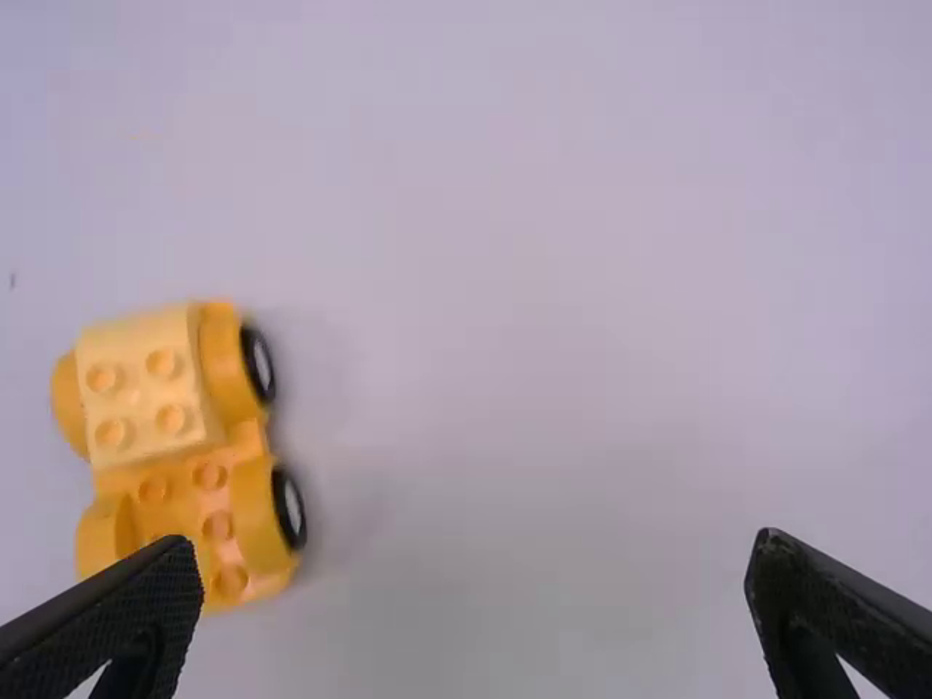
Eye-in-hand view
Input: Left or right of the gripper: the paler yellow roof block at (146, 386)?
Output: left
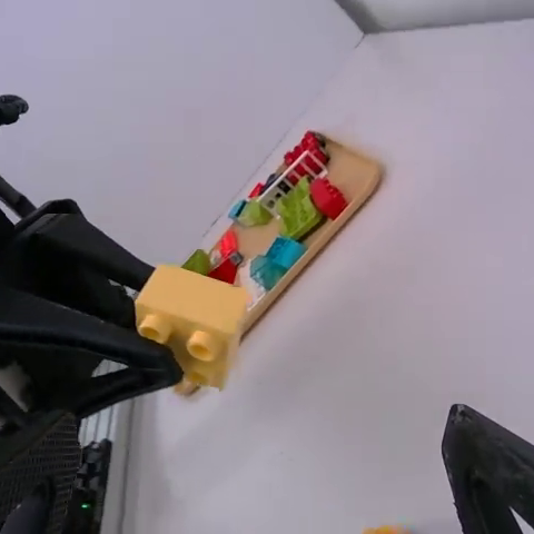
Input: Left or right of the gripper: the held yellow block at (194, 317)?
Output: left
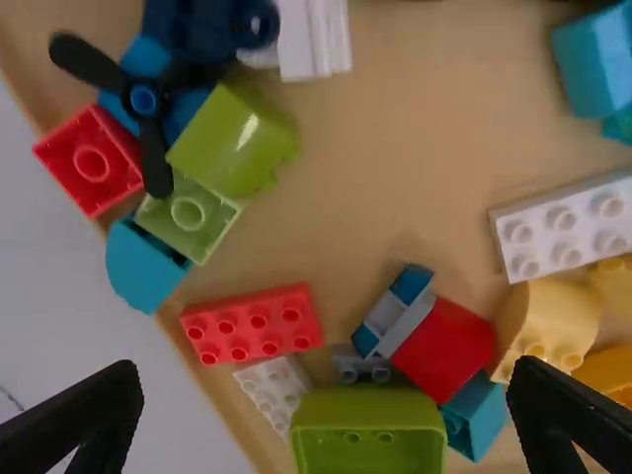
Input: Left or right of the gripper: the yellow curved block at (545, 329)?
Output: right
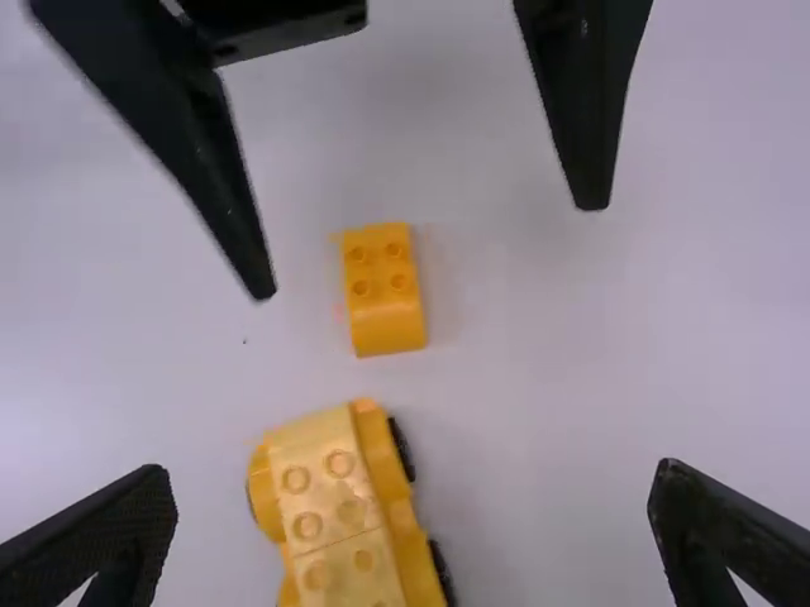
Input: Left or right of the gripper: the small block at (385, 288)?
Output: left
